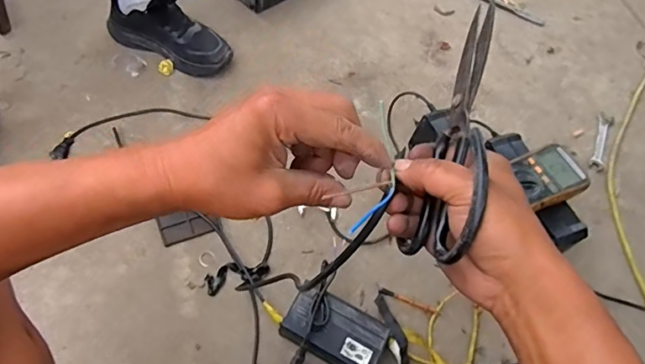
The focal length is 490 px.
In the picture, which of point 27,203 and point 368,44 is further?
point 368,44

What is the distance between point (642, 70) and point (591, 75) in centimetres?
10.4

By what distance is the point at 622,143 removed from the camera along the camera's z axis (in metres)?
0.934

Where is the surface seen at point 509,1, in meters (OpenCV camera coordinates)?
(0.418, -0.407, 1.089)

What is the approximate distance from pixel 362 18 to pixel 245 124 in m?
0.834

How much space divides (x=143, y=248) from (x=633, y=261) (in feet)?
2.547

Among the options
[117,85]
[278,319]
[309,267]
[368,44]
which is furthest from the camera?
[368,44]

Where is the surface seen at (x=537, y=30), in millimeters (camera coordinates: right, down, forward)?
(467, -331, 1063)

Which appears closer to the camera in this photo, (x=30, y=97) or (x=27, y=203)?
(x=27, y=203)

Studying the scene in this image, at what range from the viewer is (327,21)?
1015 millimetres

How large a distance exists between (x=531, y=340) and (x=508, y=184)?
0.309 ft

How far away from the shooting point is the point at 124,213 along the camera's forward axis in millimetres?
285

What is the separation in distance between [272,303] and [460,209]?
48.3 cm

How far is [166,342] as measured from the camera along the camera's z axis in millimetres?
700

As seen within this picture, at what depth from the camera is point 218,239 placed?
0.778m

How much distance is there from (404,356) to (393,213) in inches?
16.98

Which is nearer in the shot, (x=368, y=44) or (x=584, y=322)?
(x=584, y=322)

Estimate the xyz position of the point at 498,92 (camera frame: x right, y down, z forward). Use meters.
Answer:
(0.350, -0.181, 0.981)

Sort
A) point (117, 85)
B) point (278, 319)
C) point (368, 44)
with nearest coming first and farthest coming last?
point (278, 319) → point (117, 85) → point (368, 44)

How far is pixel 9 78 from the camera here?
0.851 meters

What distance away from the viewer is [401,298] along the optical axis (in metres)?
0.765

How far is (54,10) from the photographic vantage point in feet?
3.014

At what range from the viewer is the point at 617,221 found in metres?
0.855
